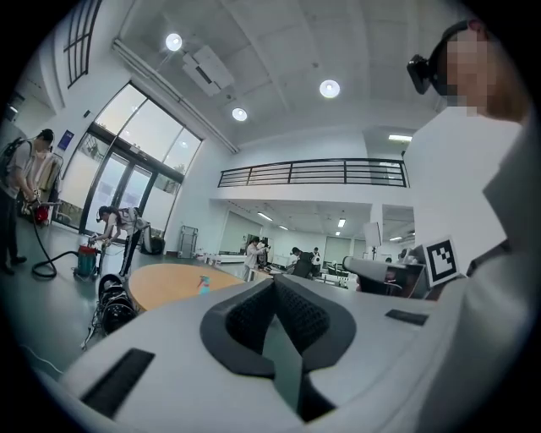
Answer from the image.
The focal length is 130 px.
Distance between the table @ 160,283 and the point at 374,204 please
10.5 feet
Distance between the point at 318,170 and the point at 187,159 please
13.6 feet
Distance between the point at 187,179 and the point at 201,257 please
8.8 feet
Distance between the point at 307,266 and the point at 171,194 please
13.9 feet
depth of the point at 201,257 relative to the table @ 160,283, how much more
11.3 feet
